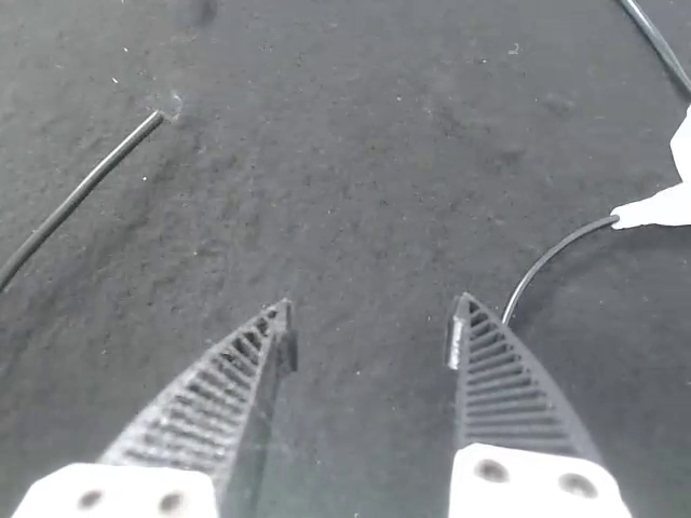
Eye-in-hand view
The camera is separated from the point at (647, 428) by 16.2 cm.
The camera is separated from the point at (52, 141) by 23.1 cm.
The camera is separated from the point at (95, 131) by 23.2 cm.
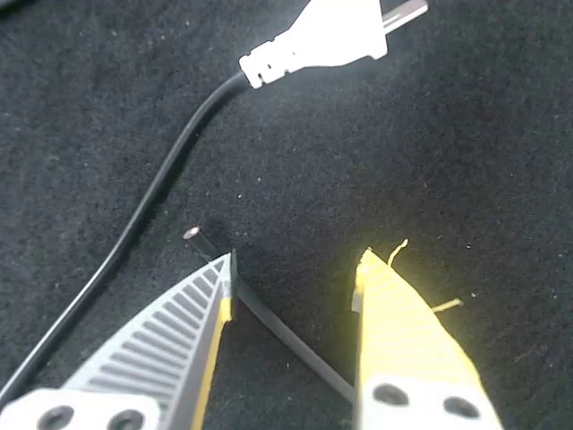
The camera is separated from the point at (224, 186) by 11.9 cm.
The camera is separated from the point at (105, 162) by 11.3 cm.
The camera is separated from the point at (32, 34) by 10.6 cm.
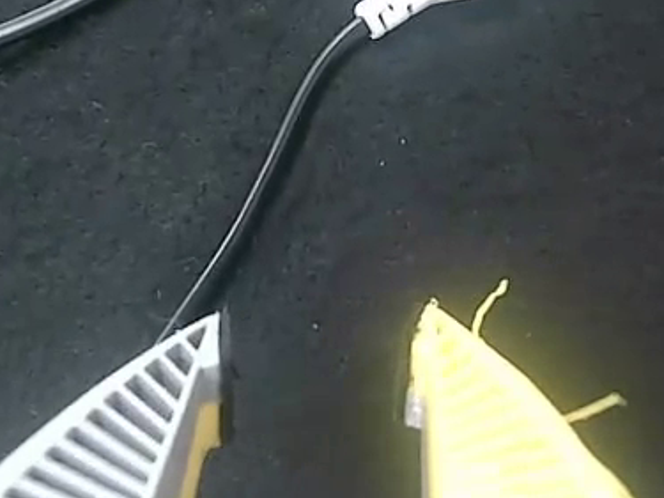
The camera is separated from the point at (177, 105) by 17.8 cm.
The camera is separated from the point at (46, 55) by 17.9 cm.
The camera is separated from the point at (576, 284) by 17.2 cm.
